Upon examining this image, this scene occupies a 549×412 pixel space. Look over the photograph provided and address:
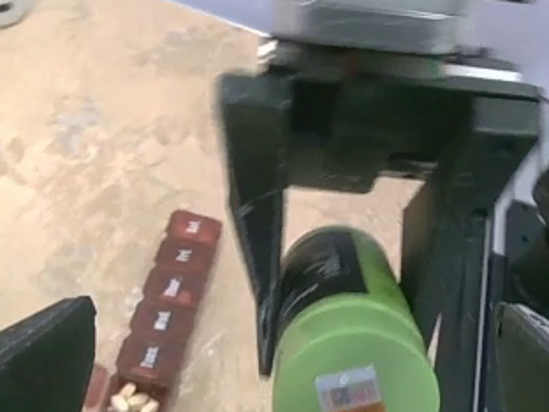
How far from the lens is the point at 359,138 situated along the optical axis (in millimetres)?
240

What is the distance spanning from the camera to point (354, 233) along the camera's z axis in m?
0.283

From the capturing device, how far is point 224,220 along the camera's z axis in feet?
1.863

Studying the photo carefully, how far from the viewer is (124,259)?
52.2 centimetres

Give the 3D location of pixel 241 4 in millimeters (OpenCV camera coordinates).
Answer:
(-36, -232, 794)

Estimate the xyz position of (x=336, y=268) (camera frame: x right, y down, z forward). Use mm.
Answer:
(22, 22, 242)

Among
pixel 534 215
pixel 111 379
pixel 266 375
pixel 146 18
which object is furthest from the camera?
pixel 146 18

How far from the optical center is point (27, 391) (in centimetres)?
11.8

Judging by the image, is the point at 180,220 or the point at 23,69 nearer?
the point at 180,220

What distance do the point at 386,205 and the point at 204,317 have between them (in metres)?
0.207

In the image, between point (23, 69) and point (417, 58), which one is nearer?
point (417, 58)

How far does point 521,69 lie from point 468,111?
2.007ft

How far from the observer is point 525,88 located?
202 millimetres

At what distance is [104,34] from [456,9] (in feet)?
1.964

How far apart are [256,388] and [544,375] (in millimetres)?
378

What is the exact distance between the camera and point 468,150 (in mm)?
208

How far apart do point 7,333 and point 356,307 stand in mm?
111

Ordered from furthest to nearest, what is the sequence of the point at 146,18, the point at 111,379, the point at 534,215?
1. the point at 146,18
2. the point at 534,215
3. the point at 111,379

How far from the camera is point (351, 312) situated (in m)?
0.205

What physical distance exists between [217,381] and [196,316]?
0.153 feet

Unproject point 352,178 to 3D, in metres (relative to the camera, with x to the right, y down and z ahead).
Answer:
(0.032, -0.011, 0.273)

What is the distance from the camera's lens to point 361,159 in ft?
0.838

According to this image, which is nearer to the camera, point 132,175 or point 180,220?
point 180,220
